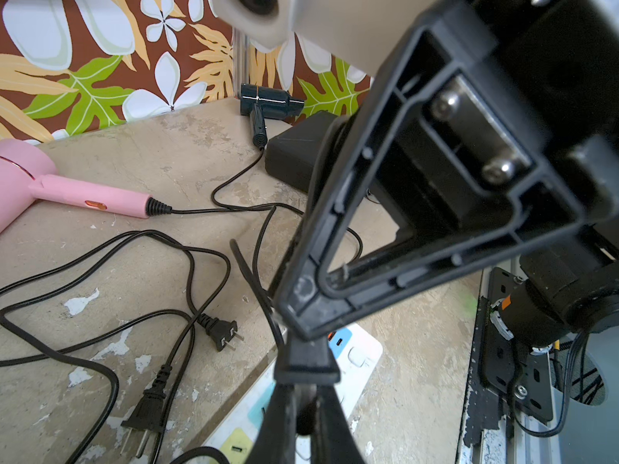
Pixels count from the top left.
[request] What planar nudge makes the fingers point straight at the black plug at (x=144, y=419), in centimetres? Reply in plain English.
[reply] You'd go 12.6 cm left and 12.9 cm down.
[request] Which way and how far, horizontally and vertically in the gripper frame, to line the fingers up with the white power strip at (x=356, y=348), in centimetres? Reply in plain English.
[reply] Move 5.0 cm right and 13.1 cm down.
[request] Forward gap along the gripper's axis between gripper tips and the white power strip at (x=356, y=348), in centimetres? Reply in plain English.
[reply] Looks like 11.9 cm.
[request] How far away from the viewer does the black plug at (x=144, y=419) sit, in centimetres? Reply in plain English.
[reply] I'd say 20.3 cm.
